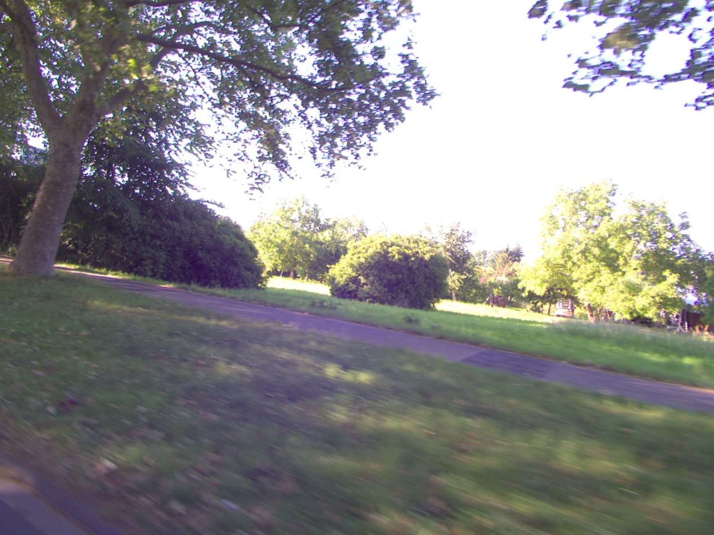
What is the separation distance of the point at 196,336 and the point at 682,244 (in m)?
46.5

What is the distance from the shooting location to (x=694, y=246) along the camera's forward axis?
38.8m

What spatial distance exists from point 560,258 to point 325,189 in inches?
1288

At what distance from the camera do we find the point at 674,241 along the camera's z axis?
36772 mm

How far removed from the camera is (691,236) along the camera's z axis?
41.4 m

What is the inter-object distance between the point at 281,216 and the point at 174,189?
35.3m

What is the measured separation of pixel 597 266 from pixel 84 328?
134ft

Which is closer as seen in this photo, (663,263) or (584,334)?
(584,334)

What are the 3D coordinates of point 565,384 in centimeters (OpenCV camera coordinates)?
(306, 166, 651)

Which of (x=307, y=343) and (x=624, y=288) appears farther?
(x=624, y=288)

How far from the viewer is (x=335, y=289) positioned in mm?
35398

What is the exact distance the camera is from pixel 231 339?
6.70 metres

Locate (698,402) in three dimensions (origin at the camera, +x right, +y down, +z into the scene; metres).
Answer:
(5.17, 1.98, 6.75)

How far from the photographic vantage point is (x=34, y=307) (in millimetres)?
7549

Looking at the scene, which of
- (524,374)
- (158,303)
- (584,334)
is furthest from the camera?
(584,334)

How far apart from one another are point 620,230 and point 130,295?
4000 cm

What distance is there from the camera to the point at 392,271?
3563 centimetres

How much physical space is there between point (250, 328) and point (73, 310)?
335 centimetres

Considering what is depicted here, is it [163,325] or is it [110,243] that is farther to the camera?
[110,243]

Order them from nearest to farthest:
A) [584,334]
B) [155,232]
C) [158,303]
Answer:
[158,303], [584,334], [155,232]

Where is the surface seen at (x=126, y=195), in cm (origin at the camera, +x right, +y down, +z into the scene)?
(-1492, -447, 2832)

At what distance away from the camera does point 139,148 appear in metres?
22.0

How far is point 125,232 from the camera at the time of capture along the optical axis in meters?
22.3
